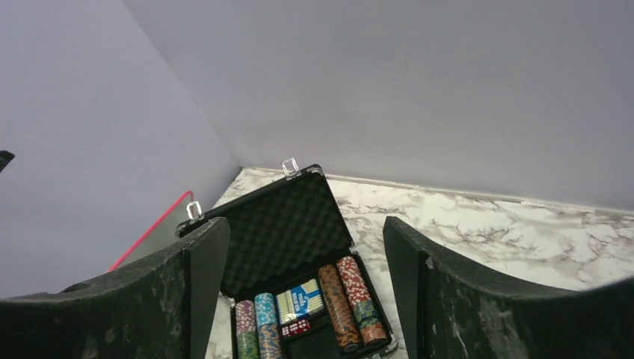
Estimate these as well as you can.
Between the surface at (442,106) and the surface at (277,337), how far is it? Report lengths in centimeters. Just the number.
53.3
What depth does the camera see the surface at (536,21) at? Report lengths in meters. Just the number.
0.442
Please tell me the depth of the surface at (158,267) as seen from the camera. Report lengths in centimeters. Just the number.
8.6
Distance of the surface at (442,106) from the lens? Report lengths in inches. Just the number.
24.0
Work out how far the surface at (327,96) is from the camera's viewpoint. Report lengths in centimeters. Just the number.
71.7
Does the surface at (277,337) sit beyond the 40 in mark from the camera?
no
